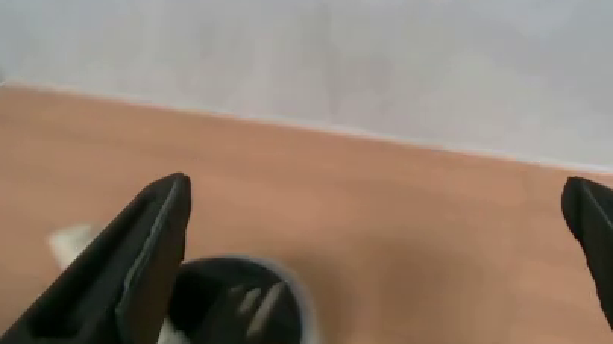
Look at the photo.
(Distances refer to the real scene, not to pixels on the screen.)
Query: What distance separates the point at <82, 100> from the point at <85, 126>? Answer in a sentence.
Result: I'd say 87 millimeters.
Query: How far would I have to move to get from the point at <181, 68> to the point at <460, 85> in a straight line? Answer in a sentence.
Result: They're about 495 millimeters apart.
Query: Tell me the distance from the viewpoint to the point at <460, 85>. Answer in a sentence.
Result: It's roughly 709 millimeters from the lens.
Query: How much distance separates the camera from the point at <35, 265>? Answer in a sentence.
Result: Its depth is about 756 millimeters.
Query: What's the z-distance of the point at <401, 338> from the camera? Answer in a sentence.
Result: The point at <401, 338> sits about 567 millimeters away.
